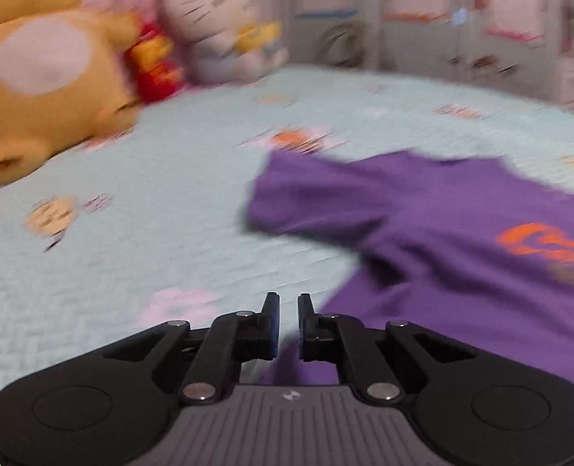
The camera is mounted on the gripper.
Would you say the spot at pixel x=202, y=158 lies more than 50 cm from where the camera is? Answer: no
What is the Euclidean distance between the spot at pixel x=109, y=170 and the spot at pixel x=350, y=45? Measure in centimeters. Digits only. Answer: 207.7
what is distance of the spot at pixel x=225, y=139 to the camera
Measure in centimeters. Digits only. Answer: 44.1
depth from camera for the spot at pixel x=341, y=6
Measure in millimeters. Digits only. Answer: 1736
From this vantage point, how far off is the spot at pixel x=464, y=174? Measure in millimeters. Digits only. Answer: 317
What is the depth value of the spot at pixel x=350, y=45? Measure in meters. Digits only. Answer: 1.882
